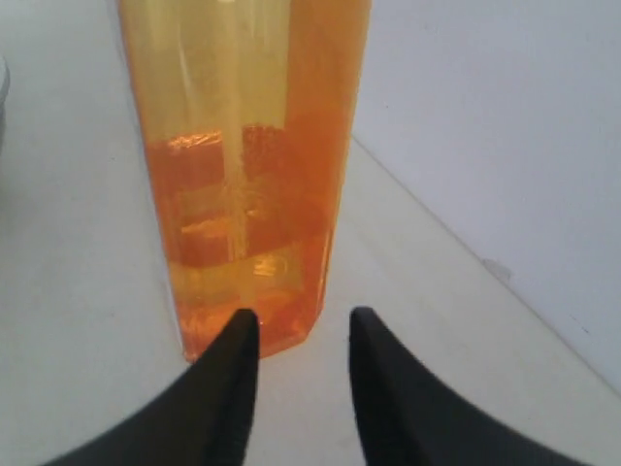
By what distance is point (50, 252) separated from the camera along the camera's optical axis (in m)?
0.29

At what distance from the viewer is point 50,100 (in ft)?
1.35

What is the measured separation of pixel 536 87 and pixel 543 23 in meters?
0.03

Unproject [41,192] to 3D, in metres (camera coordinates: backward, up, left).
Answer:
(-0.327, 0.014, 0.181)

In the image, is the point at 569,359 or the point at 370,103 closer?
the point at 569,359

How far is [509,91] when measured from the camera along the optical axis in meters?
0.25

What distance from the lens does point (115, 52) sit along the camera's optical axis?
0.48m

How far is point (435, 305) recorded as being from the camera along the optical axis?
279mm

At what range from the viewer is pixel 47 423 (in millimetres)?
216

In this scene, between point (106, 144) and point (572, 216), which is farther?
point (106, 144)

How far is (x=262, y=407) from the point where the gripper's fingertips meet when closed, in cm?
12.5

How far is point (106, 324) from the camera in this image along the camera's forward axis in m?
0.26

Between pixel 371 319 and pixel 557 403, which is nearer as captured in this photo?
pixel 371 319

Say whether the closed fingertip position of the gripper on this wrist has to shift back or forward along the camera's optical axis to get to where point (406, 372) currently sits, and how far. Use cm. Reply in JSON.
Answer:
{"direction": "back", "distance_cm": 3.4}

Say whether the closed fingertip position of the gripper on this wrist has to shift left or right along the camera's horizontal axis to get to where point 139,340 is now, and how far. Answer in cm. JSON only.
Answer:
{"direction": "left", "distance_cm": 8.8}

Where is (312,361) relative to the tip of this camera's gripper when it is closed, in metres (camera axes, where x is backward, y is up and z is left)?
(-0.127, -0.044, -0.002)

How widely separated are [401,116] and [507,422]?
7.94 inches

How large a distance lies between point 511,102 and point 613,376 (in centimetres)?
15.0

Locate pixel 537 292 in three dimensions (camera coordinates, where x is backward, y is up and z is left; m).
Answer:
(-0.275, -0.045, -0.130)

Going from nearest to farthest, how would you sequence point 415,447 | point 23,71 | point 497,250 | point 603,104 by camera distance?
1. point 415,447
2. point 603,104
3. point 497,250
4. point 23,71

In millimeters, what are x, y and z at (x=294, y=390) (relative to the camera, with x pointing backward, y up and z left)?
(-235, -87, 7)

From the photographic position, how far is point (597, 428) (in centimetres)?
23.0

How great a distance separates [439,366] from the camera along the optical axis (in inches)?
9.82

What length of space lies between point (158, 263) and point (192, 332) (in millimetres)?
69

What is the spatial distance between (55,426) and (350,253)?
0.18 m

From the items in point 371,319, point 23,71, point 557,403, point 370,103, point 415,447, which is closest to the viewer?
point 415,447

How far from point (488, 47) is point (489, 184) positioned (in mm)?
78
